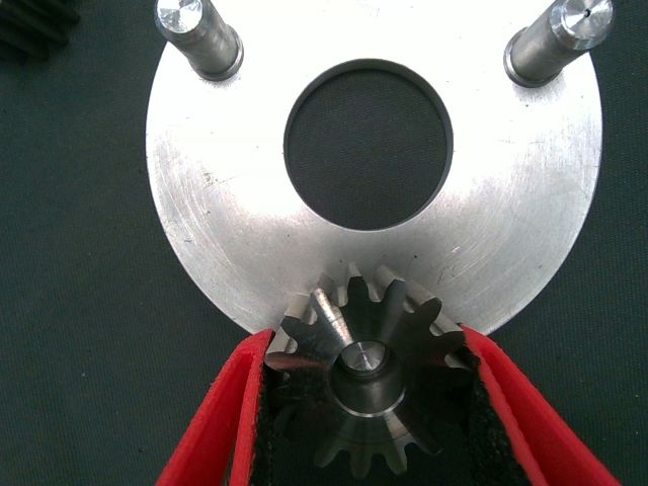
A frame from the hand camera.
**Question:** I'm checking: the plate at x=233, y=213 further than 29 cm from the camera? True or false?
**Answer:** False

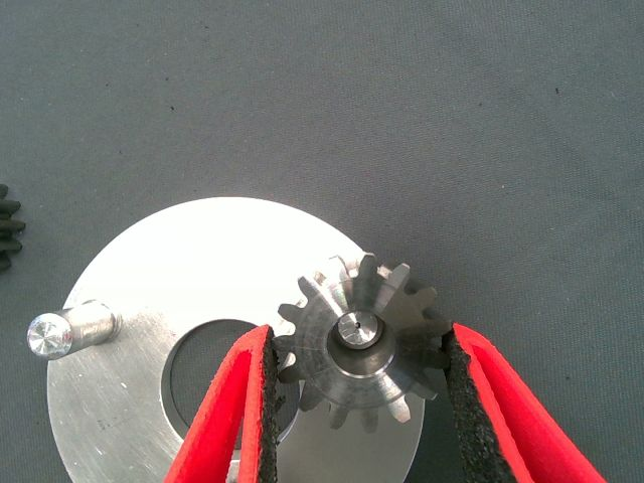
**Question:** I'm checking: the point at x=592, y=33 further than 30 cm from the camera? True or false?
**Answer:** False

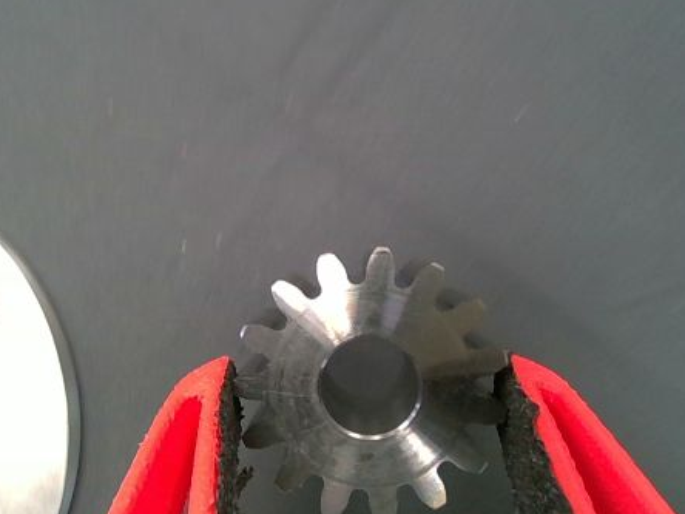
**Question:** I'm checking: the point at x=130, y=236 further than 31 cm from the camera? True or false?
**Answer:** False

